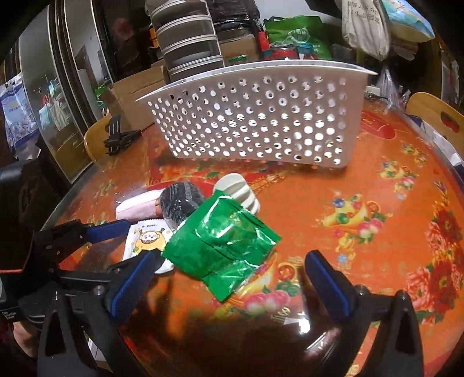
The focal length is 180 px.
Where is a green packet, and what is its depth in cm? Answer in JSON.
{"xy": [221, 244], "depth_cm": 12.6}
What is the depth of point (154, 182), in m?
0.27
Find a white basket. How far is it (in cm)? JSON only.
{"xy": [277, 110], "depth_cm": 15.3}
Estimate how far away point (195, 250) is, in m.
0.12
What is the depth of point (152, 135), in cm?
45.2
